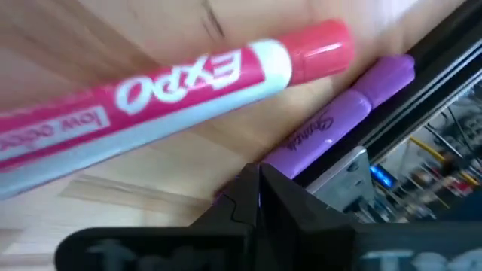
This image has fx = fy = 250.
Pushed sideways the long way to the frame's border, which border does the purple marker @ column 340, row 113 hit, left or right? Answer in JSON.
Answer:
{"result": "left"}
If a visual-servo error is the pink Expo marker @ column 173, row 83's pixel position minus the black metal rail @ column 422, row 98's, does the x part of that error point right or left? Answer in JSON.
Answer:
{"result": "left"}
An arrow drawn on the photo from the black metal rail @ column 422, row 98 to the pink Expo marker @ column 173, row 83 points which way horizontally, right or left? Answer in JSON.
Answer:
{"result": "left"}
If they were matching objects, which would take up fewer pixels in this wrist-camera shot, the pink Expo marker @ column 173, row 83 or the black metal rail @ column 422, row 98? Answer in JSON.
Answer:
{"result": "the black metal rail"}
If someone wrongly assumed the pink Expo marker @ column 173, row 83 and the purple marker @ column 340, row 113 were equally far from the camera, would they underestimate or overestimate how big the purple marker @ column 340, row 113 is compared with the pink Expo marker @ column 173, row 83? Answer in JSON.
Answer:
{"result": "underestimate"}
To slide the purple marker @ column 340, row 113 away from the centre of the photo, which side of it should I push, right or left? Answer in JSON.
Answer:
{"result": "left"}
